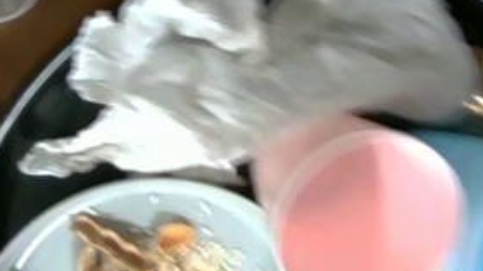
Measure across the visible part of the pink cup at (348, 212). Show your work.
Actual size ≈ 7.3 cm
Edge pixels: (275, 237), (456, 176)
Size in the image = sqrt((456 - 275)^2 + (237 - 176)^2) = 191 px
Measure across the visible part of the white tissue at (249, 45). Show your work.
Actual size ≈ 17.6 cm
Edge pixels: (73, 87), (439, 0)
Size in the image = sqrt((439 - 73)^2 + (87 - 0)^2) = 376 px
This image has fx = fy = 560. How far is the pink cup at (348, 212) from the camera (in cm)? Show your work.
Depth = focal length * actual size / size in the image = 560 * 7.3 / 191 = 21.4 cm
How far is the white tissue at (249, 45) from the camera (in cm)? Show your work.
Depth = focal length * actual size / size in the image = 560 * 17.6 / 376 = 26.2 cm
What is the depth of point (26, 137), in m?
0.269
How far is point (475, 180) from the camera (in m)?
0.228
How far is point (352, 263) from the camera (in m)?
0.228
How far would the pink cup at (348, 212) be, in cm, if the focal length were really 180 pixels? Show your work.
Depth = focal length * actual size / size in the image = 180 * 7.3 / 191 = 6.9 cm
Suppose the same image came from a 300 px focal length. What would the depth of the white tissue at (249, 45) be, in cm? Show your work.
Depth = focal length * actual size / size in the image = 300 * 17.6 / 376 = 14.0 cm
